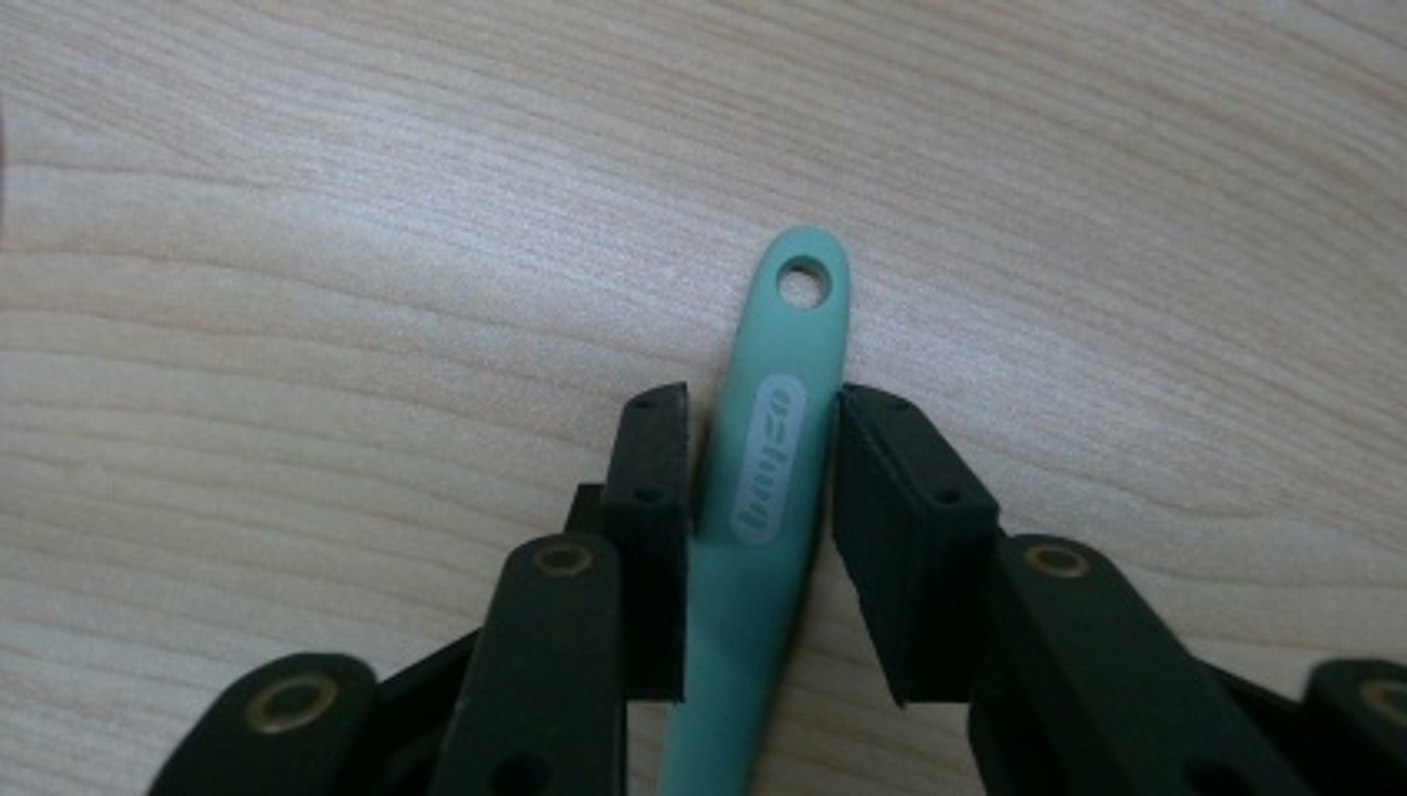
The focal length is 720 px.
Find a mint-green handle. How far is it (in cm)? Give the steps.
Position in the image: (748, 555)
Edges: (702, 505), (814, 524)
Size in the image = √((814 - 702)² + (524 - 505)²) = 114 px
Physical size ≈ 1.5 cm
Depth = focal length × physical size / size in the image = 720 × 1.5 / 114 = 9.5 cm
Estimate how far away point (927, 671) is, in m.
0.074
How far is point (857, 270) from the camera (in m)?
0.112
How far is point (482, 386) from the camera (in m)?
0.113
